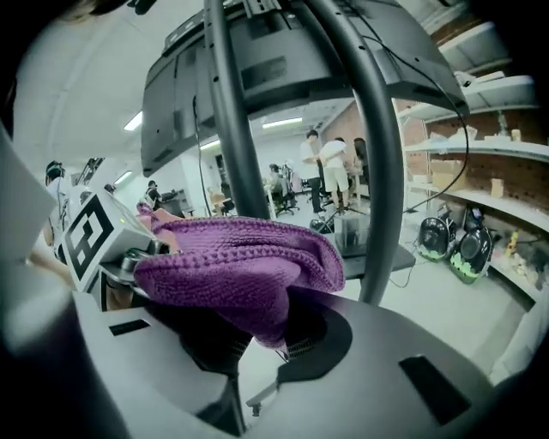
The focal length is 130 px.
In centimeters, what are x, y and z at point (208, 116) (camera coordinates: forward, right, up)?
(23.0, -14.5, 23.5)

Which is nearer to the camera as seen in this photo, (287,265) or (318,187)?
(287,265)

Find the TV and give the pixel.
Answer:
(257, 60)

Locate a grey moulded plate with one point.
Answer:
(413, 359)

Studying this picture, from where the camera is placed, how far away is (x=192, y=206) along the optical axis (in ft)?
11.612

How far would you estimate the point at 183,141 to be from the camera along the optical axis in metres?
0.289

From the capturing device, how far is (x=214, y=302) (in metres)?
0.062

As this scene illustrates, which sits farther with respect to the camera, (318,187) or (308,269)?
(318,187)

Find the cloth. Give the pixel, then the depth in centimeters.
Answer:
(232, 258), 6.6 centimeters

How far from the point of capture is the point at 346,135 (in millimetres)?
2765

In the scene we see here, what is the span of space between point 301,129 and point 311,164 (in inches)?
90.85

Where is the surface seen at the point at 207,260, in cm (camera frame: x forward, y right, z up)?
(6.1, -3.3, -2.1)

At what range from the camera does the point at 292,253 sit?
0.085 meters

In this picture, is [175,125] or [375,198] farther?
[175,125]

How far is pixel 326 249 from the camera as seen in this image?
0.098 meters

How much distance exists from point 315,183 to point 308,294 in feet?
8.000

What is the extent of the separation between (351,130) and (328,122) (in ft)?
3.961

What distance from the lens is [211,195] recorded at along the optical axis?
1768 millimetres

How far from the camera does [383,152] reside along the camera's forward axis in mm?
127

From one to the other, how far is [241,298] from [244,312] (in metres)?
0.013
